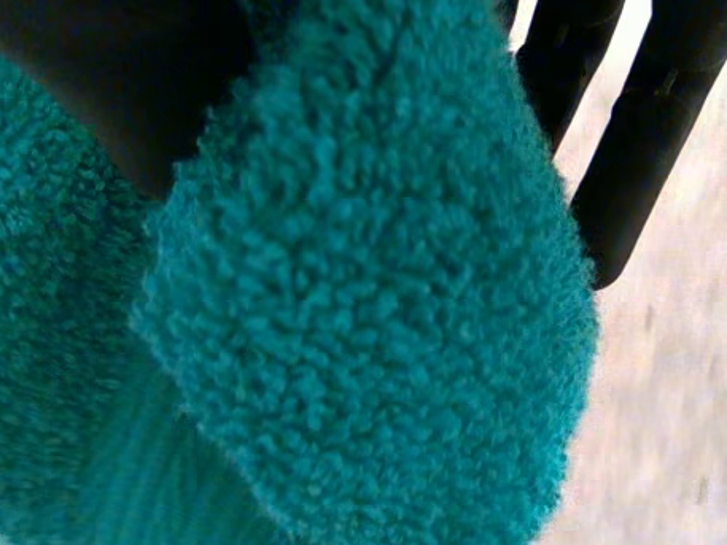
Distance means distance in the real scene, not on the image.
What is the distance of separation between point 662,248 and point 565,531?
23.6 cm

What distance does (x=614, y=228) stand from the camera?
133 mm

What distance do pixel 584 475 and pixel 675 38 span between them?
0.406m

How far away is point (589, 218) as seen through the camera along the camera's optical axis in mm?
135

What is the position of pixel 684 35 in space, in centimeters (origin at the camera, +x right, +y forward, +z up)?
(6.3, 11.9, 4.7)

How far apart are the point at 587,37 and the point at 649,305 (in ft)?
1.318

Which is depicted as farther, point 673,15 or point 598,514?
point 598,514

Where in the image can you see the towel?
[323, 356]

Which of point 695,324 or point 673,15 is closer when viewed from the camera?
point 673,15

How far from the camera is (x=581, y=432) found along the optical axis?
46.8cm

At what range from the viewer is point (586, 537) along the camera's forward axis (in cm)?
45.0

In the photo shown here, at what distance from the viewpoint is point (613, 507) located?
45.4cm

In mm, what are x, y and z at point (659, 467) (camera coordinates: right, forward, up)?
(223, 459, -148)

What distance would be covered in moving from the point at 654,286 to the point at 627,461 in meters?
0.139

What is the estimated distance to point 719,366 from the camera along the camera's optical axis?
47.6 centimetres

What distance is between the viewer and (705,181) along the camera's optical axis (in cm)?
51.3

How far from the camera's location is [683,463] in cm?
45.9
